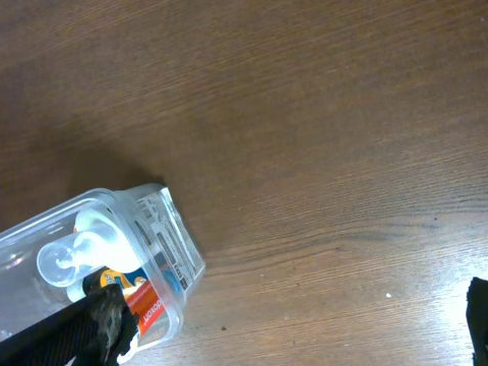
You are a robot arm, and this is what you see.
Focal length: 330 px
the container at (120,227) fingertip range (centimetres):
19.4
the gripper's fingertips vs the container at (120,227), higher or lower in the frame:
lower
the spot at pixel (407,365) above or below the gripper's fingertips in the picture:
below
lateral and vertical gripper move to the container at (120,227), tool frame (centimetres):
12.3 to the left and 6.2 down
